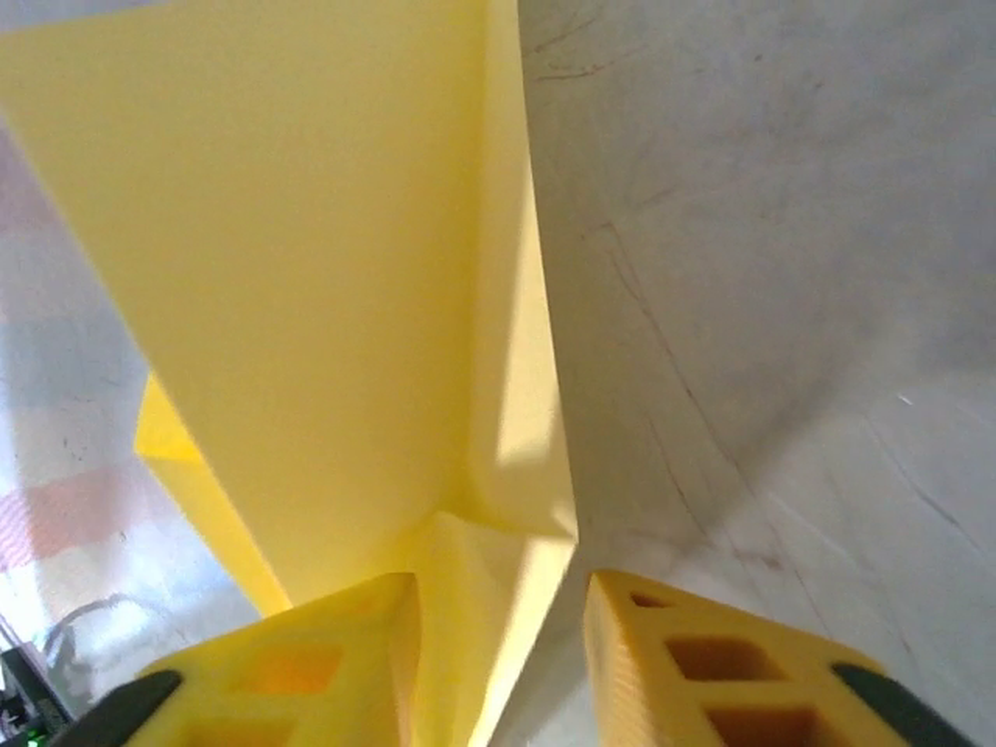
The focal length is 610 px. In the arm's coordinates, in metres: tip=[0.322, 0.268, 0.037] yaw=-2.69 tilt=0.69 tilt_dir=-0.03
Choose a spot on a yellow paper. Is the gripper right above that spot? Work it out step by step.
Yellow paper: pixel (312, 280)
Where the gripper would land: (559, 563)
Offset right in the picture: about -0.027 m
Offset up in the picture: about 0.048 m
Picture right, in the arm's axes = (cos(yaw), sin(yaw)) = (cos(-2.69), sin(-2.69)) = (-0.900, -0.436)
Picture up, in the arm's axes = (-sin(yaw), cos(yaw)) = (0.436, -0.900)
Move = offset right * picture right + offset up * picture up = -0.027 * (-0.900, -0.436) + 0.048 * (0.436, -0.900) = (0.045, -0.031) m
Goal = tip + move = (0.322, 0.268) + (0.045, -0.031) = (0.367, 0.237) m
Distance to move = sqrt(0.045^2 + (-0.031)^2) = 0.055 m
Lined up (within 0.02 m)? 0.055 >= 0.02, so no
